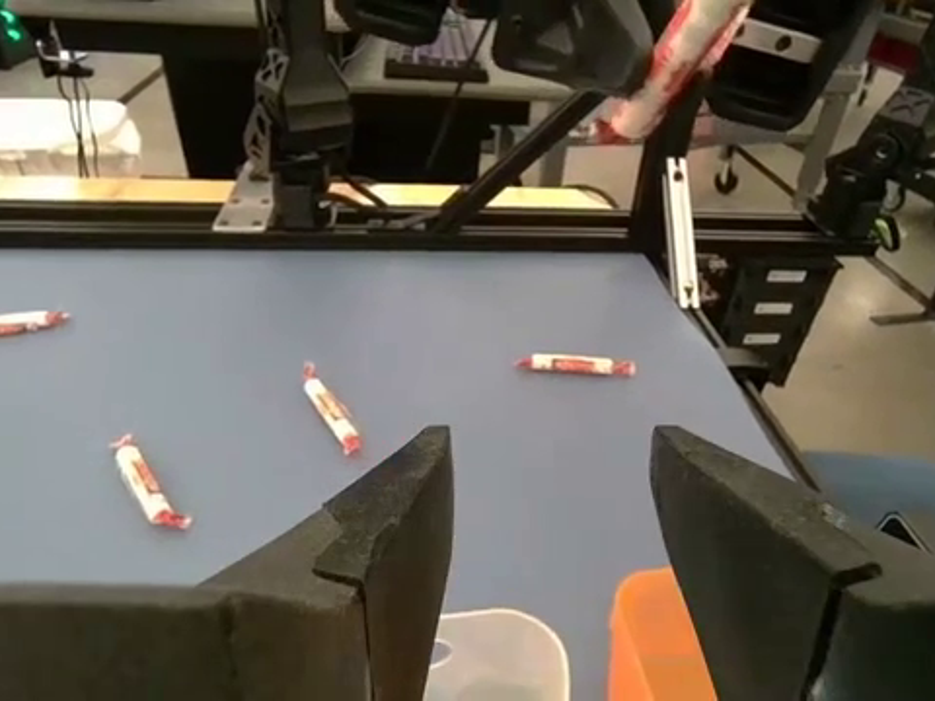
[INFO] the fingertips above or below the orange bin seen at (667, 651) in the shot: Above.
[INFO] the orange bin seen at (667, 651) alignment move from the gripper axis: 0.074 metres to the right, then 0.189 metres down.
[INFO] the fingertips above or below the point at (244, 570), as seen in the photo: Above.
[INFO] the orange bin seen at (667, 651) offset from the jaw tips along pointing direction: 0.148 metres.
